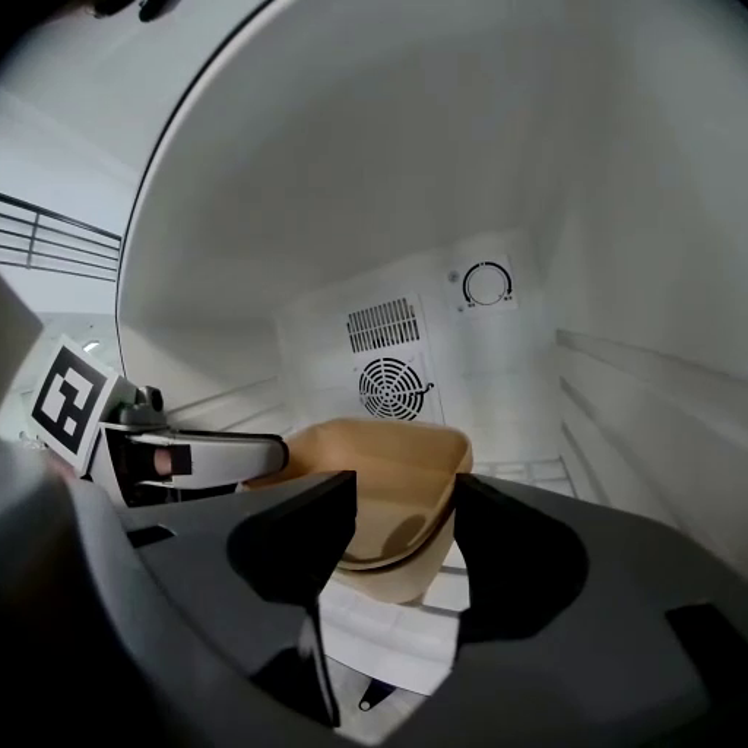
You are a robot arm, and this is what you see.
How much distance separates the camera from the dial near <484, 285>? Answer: roughly 8 in
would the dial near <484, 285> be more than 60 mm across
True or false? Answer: false
